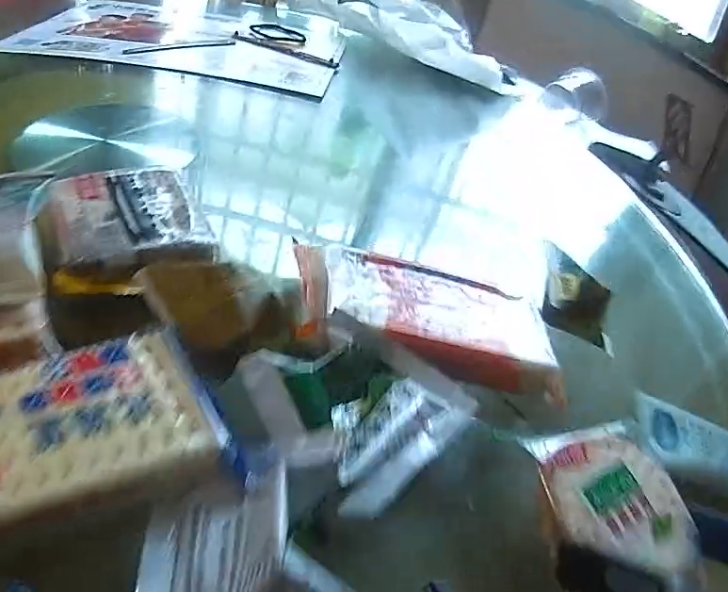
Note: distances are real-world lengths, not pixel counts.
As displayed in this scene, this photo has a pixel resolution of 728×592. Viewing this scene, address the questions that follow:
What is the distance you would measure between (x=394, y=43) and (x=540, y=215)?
0.252m

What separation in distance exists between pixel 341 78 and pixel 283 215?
0.242 meters

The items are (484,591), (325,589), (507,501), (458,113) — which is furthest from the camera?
(458,113)

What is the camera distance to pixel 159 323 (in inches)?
8.25

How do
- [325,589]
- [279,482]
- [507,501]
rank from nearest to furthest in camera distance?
[325,589], [279,482], [507,501]

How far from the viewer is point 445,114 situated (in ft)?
1.691

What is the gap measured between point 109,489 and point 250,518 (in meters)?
0.040

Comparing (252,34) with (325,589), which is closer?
(325,589)

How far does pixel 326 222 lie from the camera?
0.331m

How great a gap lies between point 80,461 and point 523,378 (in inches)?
6.94

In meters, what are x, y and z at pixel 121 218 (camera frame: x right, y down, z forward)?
(-0.102, -0.037, 0.235)

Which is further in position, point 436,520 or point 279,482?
point 436,520

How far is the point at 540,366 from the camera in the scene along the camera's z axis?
0.241 m

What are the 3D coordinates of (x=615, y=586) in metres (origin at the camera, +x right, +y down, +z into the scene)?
(0.078, 0.077, 0.144)

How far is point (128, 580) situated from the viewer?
0.543 feet

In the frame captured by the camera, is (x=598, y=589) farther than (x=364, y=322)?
No

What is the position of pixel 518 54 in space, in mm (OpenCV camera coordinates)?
(432, -651, 1424)

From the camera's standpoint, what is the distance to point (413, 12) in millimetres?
610

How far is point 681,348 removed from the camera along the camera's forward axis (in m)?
0.378

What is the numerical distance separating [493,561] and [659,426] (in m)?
0.153

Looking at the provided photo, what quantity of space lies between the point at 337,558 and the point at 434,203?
25.5 cm

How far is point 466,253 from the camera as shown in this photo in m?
0.359

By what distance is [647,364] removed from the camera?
348mm
